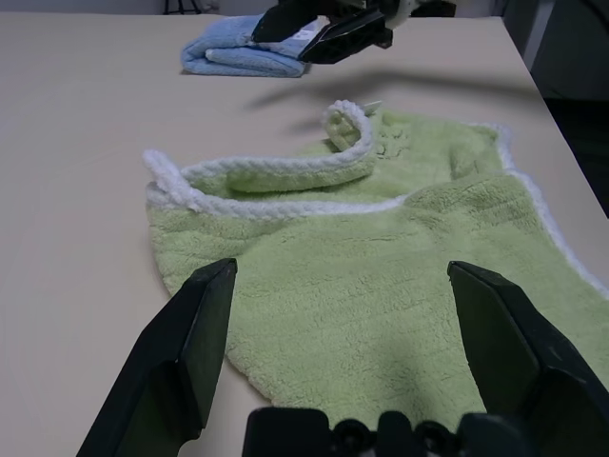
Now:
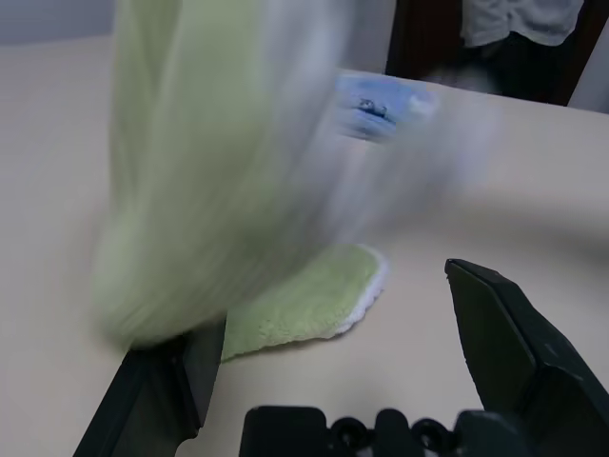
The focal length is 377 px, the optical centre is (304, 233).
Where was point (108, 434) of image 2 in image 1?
on the gripper
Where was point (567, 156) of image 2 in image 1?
[450, 59]
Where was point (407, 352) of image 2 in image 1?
[325, 264]
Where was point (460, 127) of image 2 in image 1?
hidden
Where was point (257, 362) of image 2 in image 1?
hidden
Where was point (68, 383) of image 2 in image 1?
out of view
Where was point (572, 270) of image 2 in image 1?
[462, 159]
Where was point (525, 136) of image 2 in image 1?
[411, 47]
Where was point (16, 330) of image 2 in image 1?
out of view
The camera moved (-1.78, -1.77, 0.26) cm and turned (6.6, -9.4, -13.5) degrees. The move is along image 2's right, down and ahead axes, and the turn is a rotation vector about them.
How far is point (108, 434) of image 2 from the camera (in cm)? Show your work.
In image 1: it moves with the camera, so can't triangulate
Estimated depth ≈ 6.2 cm
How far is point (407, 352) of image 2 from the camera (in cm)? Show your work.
In image 1: (325, 264)
Lens distortion: small
Without the rotation = (325, 264) rotated by (-6.6, 9.4, 13.5) degrees = (375, 321)
Shift in x = 375 − 407 = -32 px
Pixels from centre = 375 − 304 = 71 px
Depth = (focal length × move right − pixels from centre × move ahead) / shift = (377 × (-1.78) − 71 × 0.26) / (-32) = (-671.06 − 18.46) / (-32) = -689.52 / (-32) = 21.5 cm
